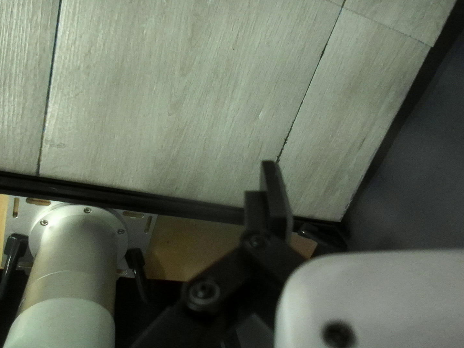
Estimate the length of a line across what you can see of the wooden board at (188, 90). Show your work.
Physical size ≈ 29.8 cm
Edge pixels: (53, 72), (299, 105)
Size in pixels = √((299 − 53)² + (105 − 72)²) = 248 px
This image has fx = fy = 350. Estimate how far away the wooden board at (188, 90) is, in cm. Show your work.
Distance from the camera = focal length × physical size / size in pixels = 350 × 29.8 / 248 = 42.1 cm
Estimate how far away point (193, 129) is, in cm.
44.8
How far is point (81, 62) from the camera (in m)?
0.380
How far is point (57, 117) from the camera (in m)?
0.400
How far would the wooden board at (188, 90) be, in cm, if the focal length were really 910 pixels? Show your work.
Distance from the camera = focal length × physical size / size in pixels = 910 × 29.8 / 248 = 109.3 cm
